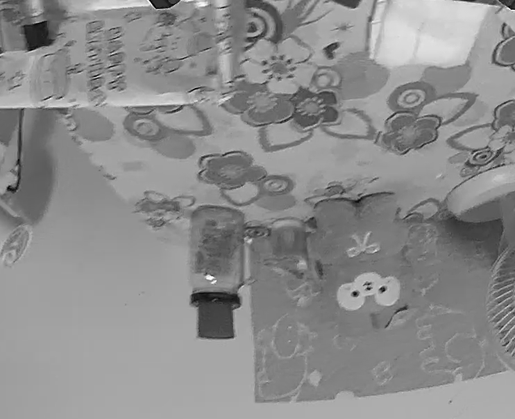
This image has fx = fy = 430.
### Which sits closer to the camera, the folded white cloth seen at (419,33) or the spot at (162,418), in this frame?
the folded white cloth seen at (419,33)

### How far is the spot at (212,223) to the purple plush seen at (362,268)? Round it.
22 centimeters

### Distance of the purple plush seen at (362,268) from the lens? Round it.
58 centimeters

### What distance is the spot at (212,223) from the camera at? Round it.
61 centimeters

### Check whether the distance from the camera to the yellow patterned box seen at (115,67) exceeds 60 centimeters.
no

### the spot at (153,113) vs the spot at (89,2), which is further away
the spot at (153,113)

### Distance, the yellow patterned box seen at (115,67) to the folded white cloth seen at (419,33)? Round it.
23 centimeters

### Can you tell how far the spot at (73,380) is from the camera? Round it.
69 centimeters

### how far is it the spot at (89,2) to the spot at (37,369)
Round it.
69 centimeters

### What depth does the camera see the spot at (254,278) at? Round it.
72 centimeters

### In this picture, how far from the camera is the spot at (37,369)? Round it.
70 centimeters

